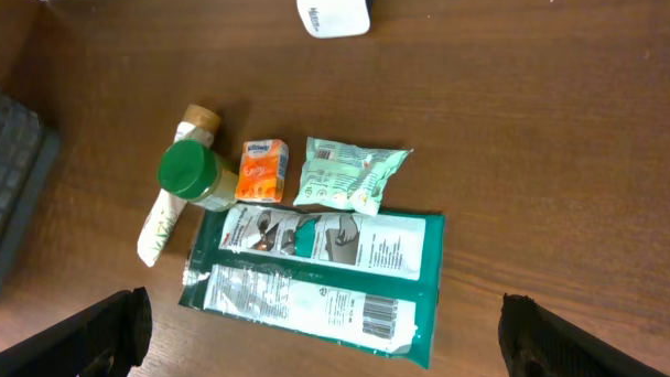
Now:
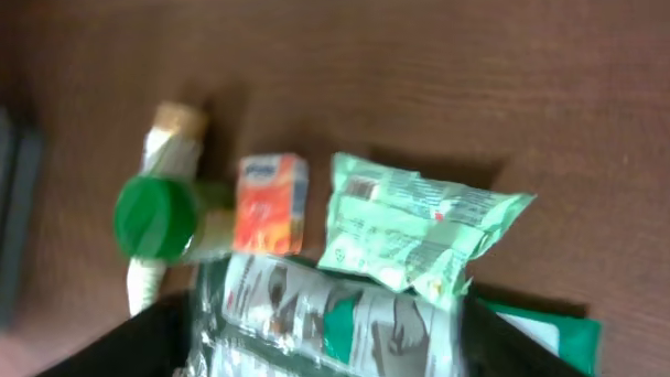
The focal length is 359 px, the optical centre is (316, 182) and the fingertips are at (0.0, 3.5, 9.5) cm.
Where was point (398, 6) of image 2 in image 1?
[347, 60]
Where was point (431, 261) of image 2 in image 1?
[361, 183]
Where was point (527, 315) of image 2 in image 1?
[410, 216]
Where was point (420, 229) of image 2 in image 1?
[356, 173]
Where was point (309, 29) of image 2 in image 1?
[293, 69]
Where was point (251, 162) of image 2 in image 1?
[252, 144]
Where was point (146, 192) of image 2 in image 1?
[189, 147]
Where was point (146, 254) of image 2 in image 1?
[180, 188]
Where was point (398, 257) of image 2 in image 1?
[343, 187]
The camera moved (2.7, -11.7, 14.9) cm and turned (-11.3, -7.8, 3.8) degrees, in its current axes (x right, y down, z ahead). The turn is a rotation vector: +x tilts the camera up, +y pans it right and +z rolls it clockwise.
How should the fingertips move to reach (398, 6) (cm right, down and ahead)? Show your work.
Same point in image 1: (347, 60)
Lens distortion: small
Corrected for the turn = (347, 60) rotated by (11.3, 7.8, -3.8) degrees = (391, -33)
Parallax in y = -33 - 6 = -39 px
Pixels from centre = -33 - 182 = -215 px
Depth = (focal length · move down - pixels from centre · move ahead) / parallax = (359 · (-11.7) - (-215) · 14.9) / (-39) = (-4200.3 - (-3203.5)) / (-39) = -996.8 / (-39) = 25.6 cm
Right of the camera ≈ 5.9 cm
Down from the camera ≈ -12.7 cm
Offset = (right, down, depth) - fingertips = (5.9, -12.7, 25.6) - (0.0, 3.5, 9.5) = (5.9, -16.2, 16.1) cm
Between the fingers? no
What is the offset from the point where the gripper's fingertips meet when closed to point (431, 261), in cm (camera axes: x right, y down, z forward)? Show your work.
Same point in image 1: (361, 183)
Lens distortion: small
Corrected for the turn = (361, 183) rotated by (11.3, 7.8, -3.8) degrees = (411, 105)
Parallax in y = 105 - 261 = -156 px
Pixels from centre = 105 - 182 = -77 px
Depth = (focal length · move down - pixels from centre · move ahead) / parallax = (359 · (-11.7) - (-77) · 14.9) / (-156) = (-4200.3 - (-1147.3)) / (-156) = -3053 / (-156) = 19.6 cm
Right of the camera = (x - centre x) · depth / focal length = (431 - 316) · 19.6 / 359 = 6.3 cm
Down from the camera = (y - centre y) · depth / focal length = (261 - 182) · 19.6 / 359 = 4.3 cm
Offset = (right, down, depth) - fingertips = (6.3, 4.3, 19.6) - (0.0, 3.5, 9.5) = (6.3, 0.8, 10.1) cm
Between the fingers? no
